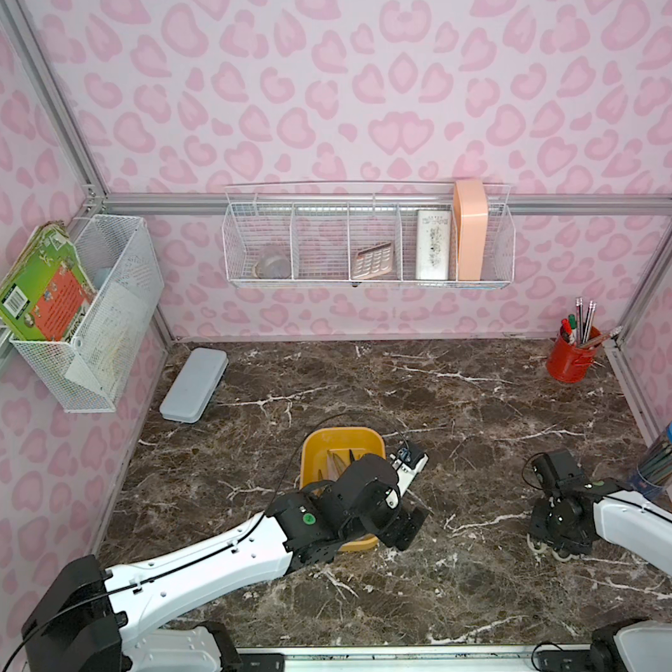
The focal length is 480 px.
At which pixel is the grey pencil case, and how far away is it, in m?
(197, 378), 1.133 m
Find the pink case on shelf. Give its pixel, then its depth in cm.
(470, 200), 83.1 cm
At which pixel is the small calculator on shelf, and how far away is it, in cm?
(378, 259), 95.9 cm
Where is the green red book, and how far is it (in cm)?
(44, 296), 72.9 cm
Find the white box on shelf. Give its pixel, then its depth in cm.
(432, 227), 93.5 cm
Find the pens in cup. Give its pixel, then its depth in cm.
(576, 329), 110.5 cm
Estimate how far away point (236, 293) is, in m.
1.171
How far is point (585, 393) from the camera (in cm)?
112.1
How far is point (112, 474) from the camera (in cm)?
103.9
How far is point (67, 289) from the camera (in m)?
0.782
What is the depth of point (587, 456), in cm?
101.3
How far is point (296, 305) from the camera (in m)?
1.197
